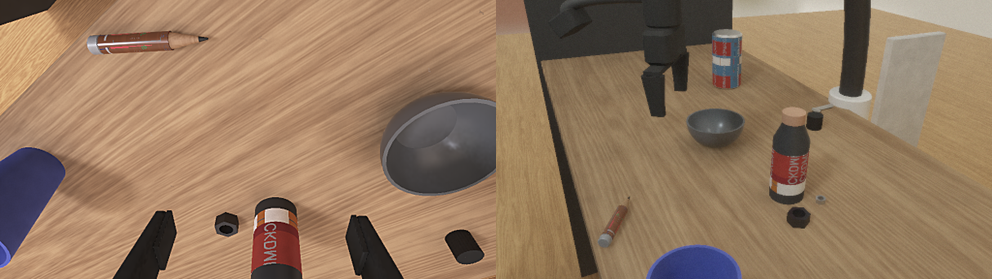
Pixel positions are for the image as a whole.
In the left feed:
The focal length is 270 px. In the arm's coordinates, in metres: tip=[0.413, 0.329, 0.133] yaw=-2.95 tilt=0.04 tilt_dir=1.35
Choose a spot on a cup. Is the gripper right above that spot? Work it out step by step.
Cup: pixel (24, 195)
Spot straight below the gripper: (266, 92)
Error right in the image: about -0.213 m
Error up in the image: about -0.082 m
Image right, in the arm's axes = (cos(yaw), sin(yaw)) = (cos(-2.95), sin(-2.95)) = (-0.982, -0.190)
Image up, in the arm's axes = (-sin(yaw), cos(yaw)) = (0.190, -0.982)
Move = error right * image right + error up * image up = -0.213 * (-0.982, -0.190) + (-0.082) * (0.190, -0.982) = (0.194, 0.121) m
Target = tip + move = (0.413, 0.329) + (0.194, 0.121) = (0.607, 0.450) m
Length of the move = sqrt(0.194^2 + 0.121^2) = 0.229 m
Lined up (within 0.02 m)? 0.229 >= 0.02, so no
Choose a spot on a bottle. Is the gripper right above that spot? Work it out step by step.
Bottle: pixel (276, 258)
Spot straight below the gripper: (266, 92)
Error right in the image: about 0.014 m
Error up in the image: about -0.132 m
Image right, in the arm's axes = (cos(yaw), sin(yaw)) = (cos(-2.95), sin(-2.95)) = (-0.982, -0.190)
Image up, in the arm's axes = (-sin(yaw), cos(yaw)) = (0.190, -0.982)
Move = error right * image right + error up * image up = 0.014 * (-0.982, -0.190) + (-0.132) * (0.190, -0.982) = (-0.039, 0.127) m
Target = tip + move = (0.413, 0.329) + (-0.039, 0.127) = (0.374, 0.456) m
Length of the move = sqrt((-0.039)^2 + 0.127^2) = 0.133 m
Lined up (within 0.02 m)? 0.133 >= 0.02, so no
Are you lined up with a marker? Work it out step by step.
Marker: pixel (139, 42)
Spot straight below the gripper: (266, 92)
Error right in the image: about -0.094 m
Error up in the image: about 0.047 m
Image right, in the arm's axes = (cos(yaw), sin(yaw)) = (cos(-2.95), sin(-2.95)) = (-0.982, -0.190)
Image up, in the arm's axes = (-sin(yaw), cos(yaw)) = (0.190, -0.982)
Move = error right * image right + error up * image up = -0.094 * (-0.982, -0.190) + 0.047 * (0.190, -0.982) = (0.101, -0.028) m
Target = tip + move = (0.413, 0.329) + (0.101, -0.028) = (0.514, 0.301) m
Length of the move = sqrt(0.101^2 + (-0.028)^2) = 0.105 m
Lined up (within 0.02 m)? 0.105 >= 0.02, so no
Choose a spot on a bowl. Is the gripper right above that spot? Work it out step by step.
Bowl: pixel (447, 142)
Spot straight below the gripper: (266, 92)
Error right in the image: about 0.167 m
Error up in the image: about -0.043 m
Image right, in the arm's axes = (cos(yaw), sin(yaw)) = (cos(-2.95), sin(-2.95)) = (-0.982, -0.190)
Image up, in the arm's axes = (-sin(yaw), cos(yaw)) = (0.190, -0.982)
Move = error right * image right + error up * image up = 0.167 * (-0.982, -0.190) + (-0.043) * (0.190, -0.982) = (-0.172, 0.010) m
Target = tip + move = (0.413, 0.329) + (-0.172, 0.010) = (0.241, 0.339) m
Length of the move = sqrt((-0.172)^2 + 0.010^2) = 0.172 m
Lined up (within 0.02 m)? 0.172 >= 0.02, so no
